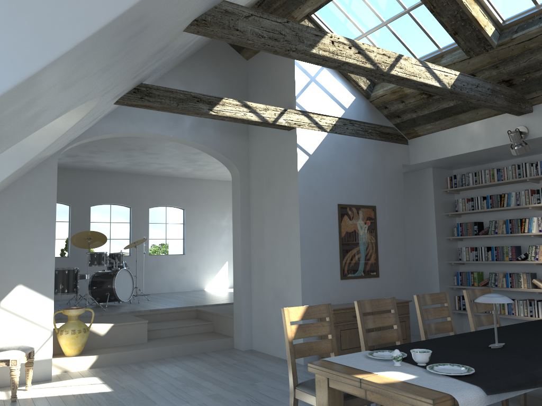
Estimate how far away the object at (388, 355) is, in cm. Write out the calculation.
Edges: (367, 354), (407, 354)
Physical size ≈ 25.6 cm
Size in pixels = 407 − 367 = 40 px
Focal length ≈ 470 px
Depth = focal length × physical size ÷ size in pixels = 470 × 25.6 ÷ 40 = 300.8 cm
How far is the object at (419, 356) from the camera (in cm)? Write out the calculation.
Edges: (410, 351), (432, 351)
Physical size ≈ 12.8 cm
Size in pixels = 432 − 410 = 22 px
Depth = focal length × physical size ÷ size in pixels = 470 × 12.8 ÷ 22 = 273.5 cm
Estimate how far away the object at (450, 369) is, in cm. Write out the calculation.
Edges: (426, 369), (474, 369)
Physical size ≈ 26.4 cm
Size in pixels = 474 − 426 = 48 px
Depth = focal length × physical size ÷ size in pixels = 470 × 26.4 ÷ 48 = 258.5 cm
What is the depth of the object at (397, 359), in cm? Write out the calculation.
Edges: (397, 349), (397, 366)
Physical size ≈ 10.2 cm
Size in pixels = 366 − 349 = 17 px
Depth = focal length × physical size ÷ size in pixels = 470 × 10.2 ÷ 17 = 282.0 cm
